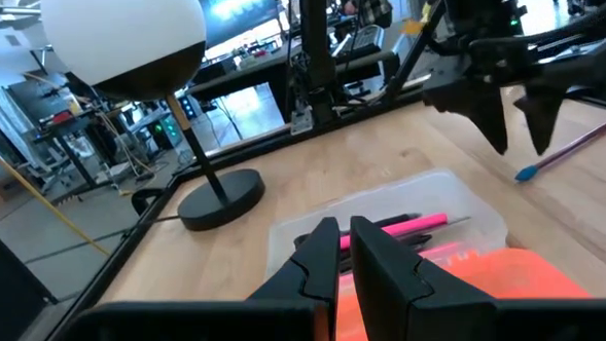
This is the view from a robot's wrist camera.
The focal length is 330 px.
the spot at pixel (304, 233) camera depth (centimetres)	42.0
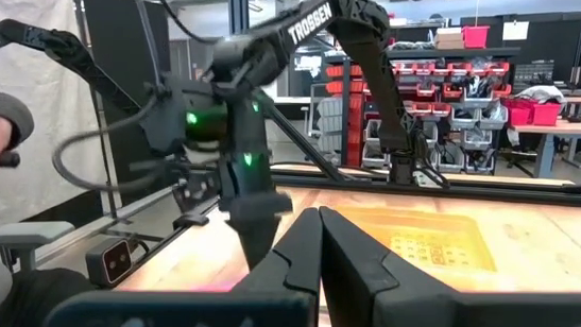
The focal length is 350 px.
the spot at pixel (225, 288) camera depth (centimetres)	42.6
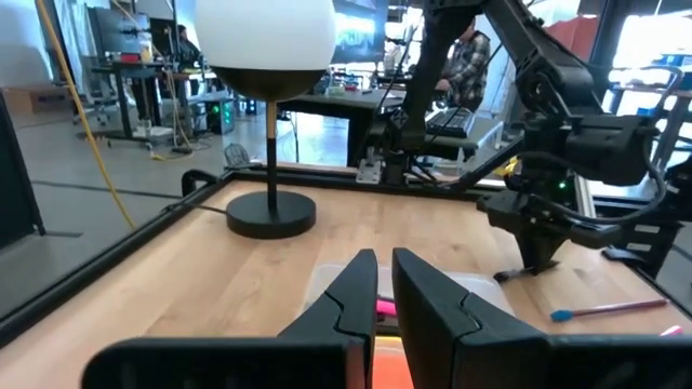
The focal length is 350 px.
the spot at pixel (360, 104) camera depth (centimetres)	115.8
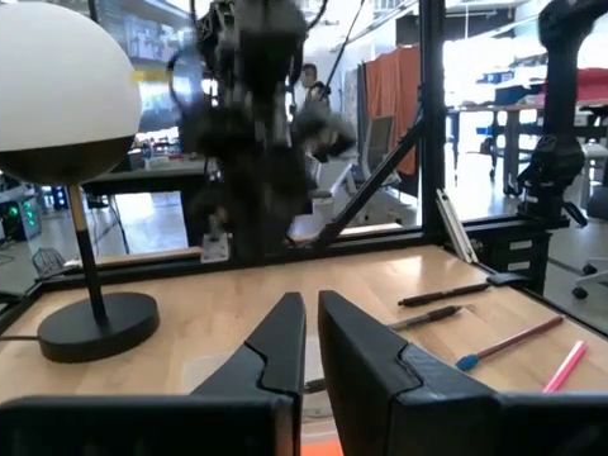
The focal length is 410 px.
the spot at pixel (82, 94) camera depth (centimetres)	40.8
